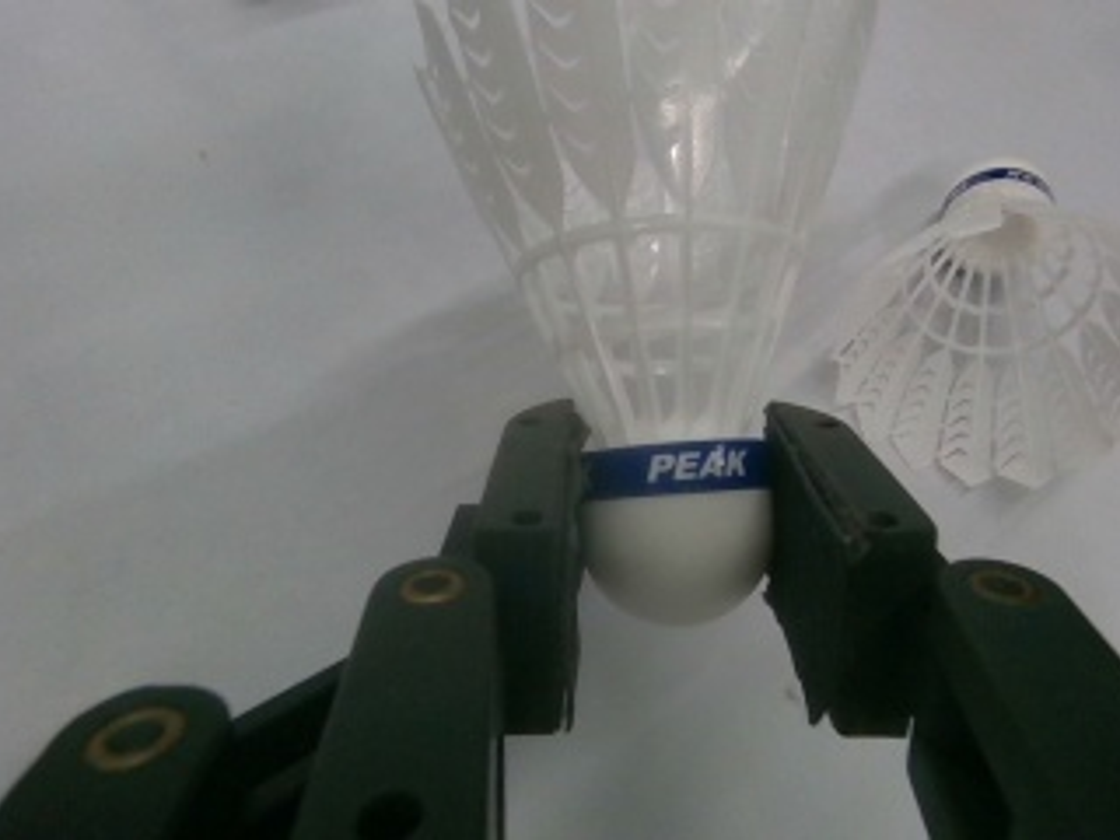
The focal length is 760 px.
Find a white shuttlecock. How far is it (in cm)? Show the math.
Location: (1013, 358)
Edges: (907, 246), (1108, 446)
Size in the image = √((1108 − 907)² + (446 − 246)²) = 284 px
Physical size ≈ 6.5 cm
Depth = focal length × physical size / size in the image = 760 × 6.5 / 284 = 17.4 cm
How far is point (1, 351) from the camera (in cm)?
13.0
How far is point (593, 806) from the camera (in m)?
0.130
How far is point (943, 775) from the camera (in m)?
0.068
